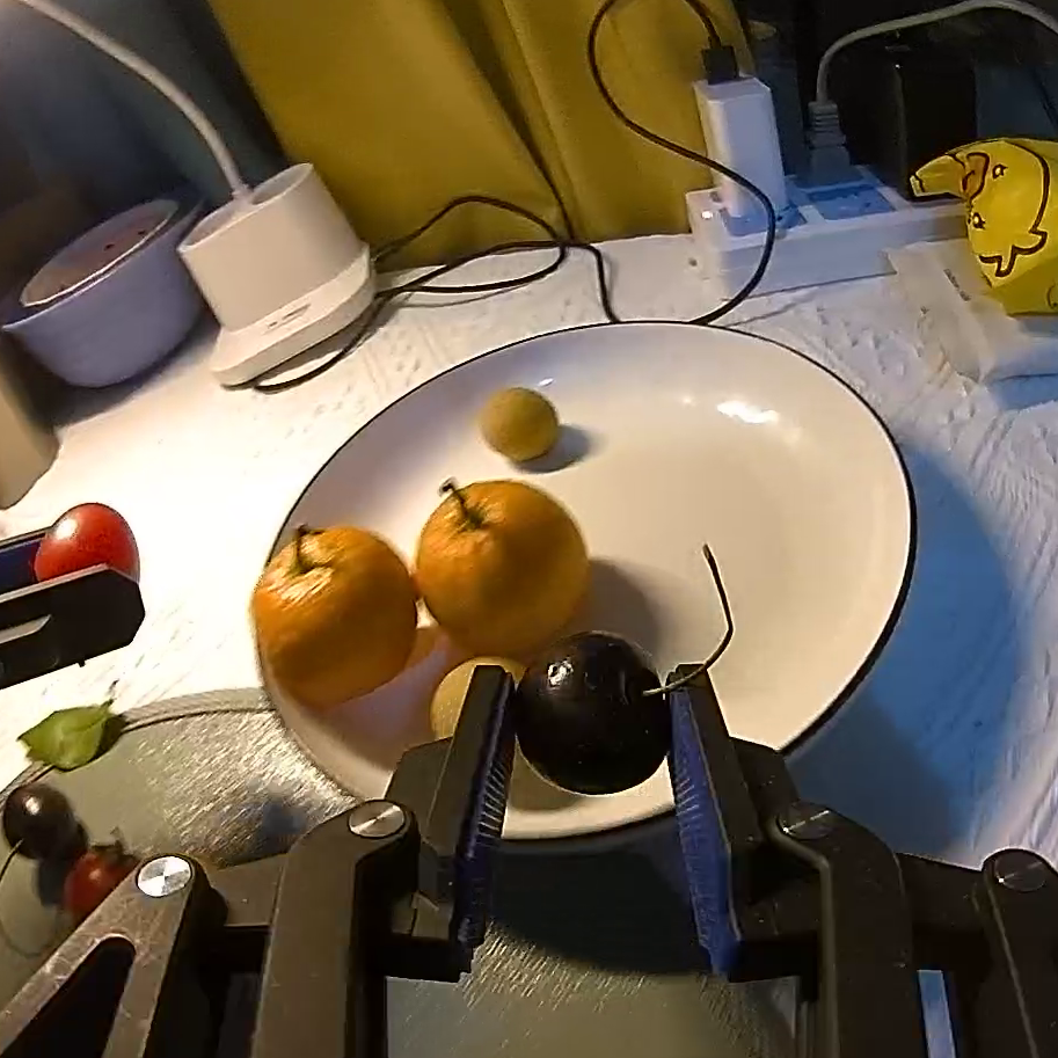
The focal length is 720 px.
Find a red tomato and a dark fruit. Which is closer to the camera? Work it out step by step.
Red tomato: at (90, 538), depth ≈ 13.3 cm
Dark fruit: at (593, 731), depth ≈ 10.9 cm
Depths: 10.9 < 13.3
Closer: dark fruit
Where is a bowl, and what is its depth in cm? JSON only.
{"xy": [117, 297], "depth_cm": 32.2}
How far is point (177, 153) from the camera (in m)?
0.327
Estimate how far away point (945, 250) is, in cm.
24.8
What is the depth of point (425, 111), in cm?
31.6
